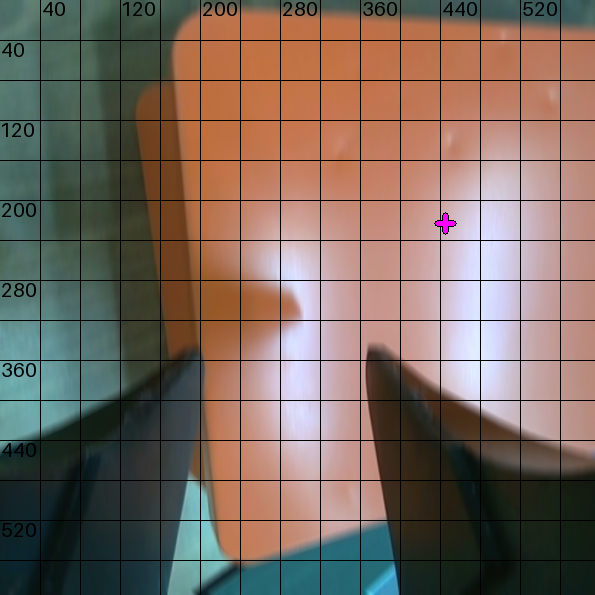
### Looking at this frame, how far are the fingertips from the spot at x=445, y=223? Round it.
about 9 centimeters

